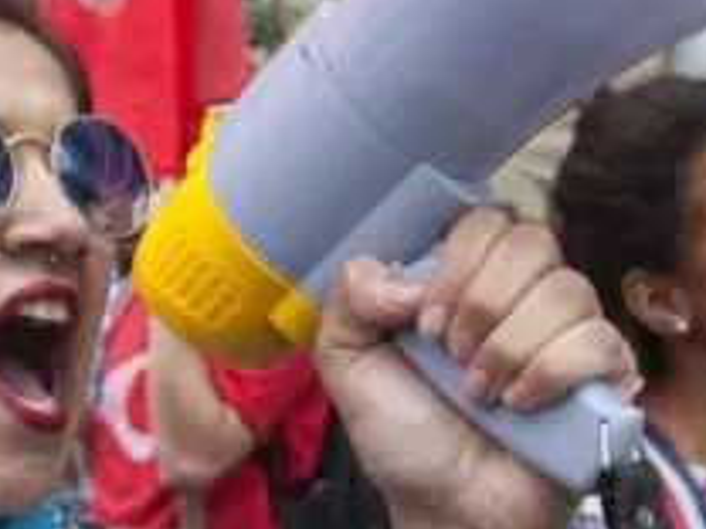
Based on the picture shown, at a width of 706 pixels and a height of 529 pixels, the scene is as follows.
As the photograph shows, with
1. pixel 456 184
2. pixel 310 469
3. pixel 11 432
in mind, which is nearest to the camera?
pixel 456 184

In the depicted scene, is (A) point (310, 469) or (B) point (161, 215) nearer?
(B) point (161, 215)

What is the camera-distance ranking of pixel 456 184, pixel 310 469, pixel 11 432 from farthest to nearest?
pixel 310 469 > pixel 11 432 > pixel 456 184

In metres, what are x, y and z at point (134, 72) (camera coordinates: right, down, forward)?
(-0.28, -0.24, 2.14)

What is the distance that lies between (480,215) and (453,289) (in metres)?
0.05

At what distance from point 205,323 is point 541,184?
4.33 ft

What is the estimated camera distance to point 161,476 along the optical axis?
3.05 meters

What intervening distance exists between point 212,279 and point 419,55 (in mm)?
220

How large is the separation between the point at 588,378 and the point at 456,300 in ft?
0.32

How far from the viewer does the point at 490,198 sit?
1128mm

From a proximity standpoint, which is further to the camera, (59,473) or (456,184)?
(59,473)

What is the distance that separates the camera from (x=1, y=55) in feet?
4.92

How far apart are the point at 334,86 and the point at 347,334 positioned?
0.54 feet

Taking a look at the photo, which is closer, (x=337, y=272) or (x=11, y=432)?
(x=337, y=272)

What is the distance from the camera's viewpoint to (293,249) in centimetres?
115

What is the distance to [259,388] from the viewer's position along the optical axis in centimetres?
303

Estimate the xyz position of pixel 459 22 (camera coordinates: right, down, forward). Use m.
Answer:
(0.07, -0.15, 1.06)

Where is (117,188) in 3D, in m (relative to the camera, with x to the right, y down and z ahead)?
(-0.20, -0.07, 1.47)

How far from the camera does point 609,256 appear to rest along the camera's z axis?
2.23 metres

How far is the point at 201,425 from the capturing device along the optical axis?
2952 mm

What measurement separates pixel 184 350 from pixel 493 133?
185 centimetres

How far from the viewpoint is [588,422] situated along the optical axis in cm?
106

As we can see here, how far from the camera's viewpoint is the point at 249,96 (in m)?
1.17
